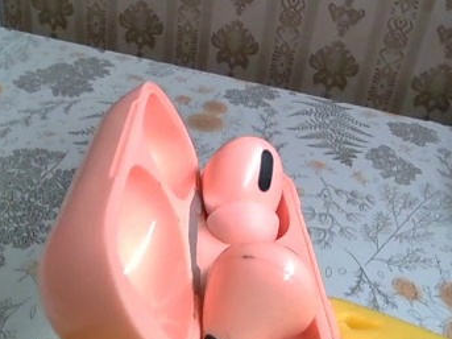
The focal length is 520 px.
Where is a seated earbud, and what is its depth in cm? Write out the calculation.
Position in the image: (260, 285)
Edge pixels: (203, 314), (314, 314)
Size in the image = 314 - 203 = 111 px
Physical size ~ 1.4 cm
Depth = focal length * physical size / size in the image = 520 * 1.4 / 111 = 6.6 cm
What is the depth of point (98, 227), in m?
0.06
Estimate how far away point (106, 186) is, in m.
0.06
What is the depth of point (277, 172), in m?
0.09
